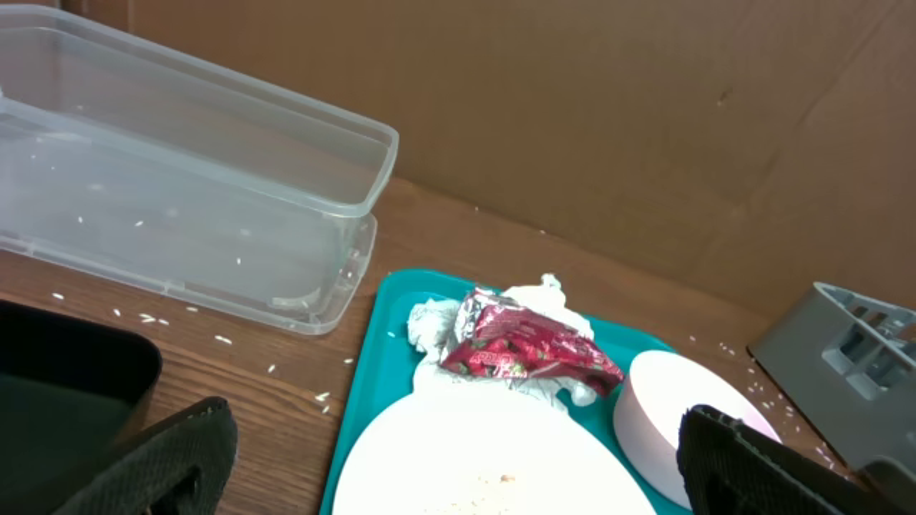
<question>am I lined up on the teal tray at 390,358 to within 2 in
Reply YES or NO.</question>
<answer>NO</answer>
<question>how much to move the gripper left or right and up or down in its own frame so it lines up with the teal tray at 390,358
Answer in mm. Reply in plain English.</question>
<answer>To line the gripper up with the teal tray at 390,358 in its own frame, it should move 50 mm left and 137 mm down.</answer>
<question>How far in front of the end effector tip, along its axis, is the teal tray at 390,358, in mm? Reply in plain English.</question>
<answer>The teal tray at 390,358 lies ahead of the gripper tips, along the gripper axis, by 196 mm.</answer>
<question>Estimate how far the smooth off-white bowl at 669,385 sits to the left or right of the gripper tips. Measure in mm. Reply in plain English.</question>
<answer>The lateral move that lines the hand up with the smooth off-white bowl at 669,385 is 151 mm right.</answer>
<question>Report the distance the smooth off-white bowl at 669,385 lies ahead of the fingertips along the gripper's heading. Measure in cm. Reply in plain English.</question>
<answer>The forward distance from the fingertips along the gripper's pointing direction to the smooth off-white bowl at 669,385 is 19.0 cm.</answer>
